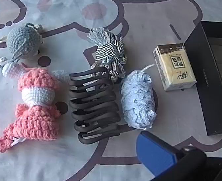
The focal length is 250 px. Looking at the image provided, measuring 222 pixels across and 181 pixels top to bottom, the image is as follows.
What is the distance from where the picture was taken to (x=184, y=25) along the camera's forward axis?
47.9cm

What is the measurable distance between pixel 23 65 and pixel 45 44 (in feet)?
0.18

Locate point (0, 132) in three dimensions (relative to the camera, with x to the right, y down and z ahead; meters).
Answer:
(-0.159, 0.063, 0.330)

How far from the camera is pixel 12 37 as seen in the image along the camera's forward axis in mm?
345

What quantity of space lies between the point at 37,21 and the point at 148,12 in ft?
0.72

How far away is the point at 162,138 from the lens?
0.37 metres

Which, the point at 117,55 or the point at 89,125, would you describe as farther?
the point at 117,55

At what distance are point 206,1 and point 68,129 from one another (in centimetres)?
43.4

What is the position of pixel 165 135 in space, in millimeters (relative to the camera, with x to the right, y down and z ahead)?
(86, 69, 376)

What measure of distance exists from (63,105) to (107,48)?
11.0cm

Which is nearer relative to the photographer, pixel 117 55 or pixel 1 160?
pixel 1 160

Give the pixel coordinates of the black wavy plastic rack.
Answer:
(94,104)

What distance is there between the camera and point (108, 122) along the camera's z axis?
334 millimetres

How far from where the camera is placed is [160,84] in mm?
411

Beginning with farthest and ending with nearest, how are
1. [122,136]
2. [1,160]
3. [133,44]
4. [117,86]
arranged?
[133,44] → [117,86] → [122,136] → [1,160]

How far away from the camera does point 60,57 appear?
1.303 ft

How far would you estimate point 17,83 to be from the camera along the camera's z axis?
329 millimetres

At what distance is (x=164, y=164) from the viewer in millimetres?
111

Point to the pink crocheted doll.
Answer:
(34, 106)
